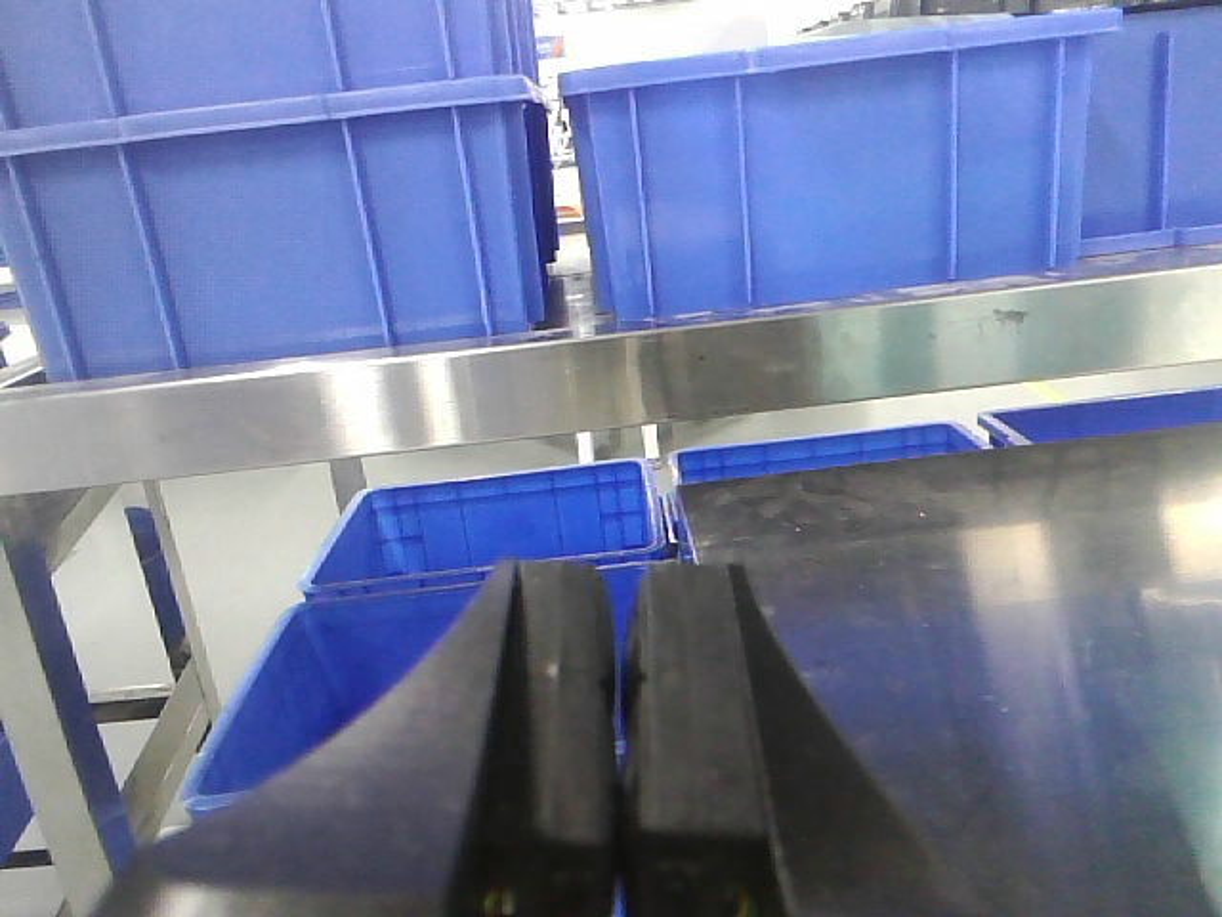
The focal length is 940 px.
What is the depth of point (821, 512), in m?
0.544
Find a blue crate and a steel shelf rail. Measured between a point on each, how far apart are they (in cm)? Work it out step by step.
Blue crate: at (833, 167), depth ≈ 61.0 cm
Steel shelf rail: at (1121, 314), depth ≈ 57.1 cm
Gap in the image plane ≈ 19.1 cm
Depth gap = 61.0 - 57.1 = 3.9 cm
Total distance = √(gap in the image plane² + depth gap²) = √(19.1² + 3.9²) = 19.5 cm
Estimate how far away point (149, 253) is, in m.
0.580
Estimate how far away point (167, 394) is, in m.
0.564
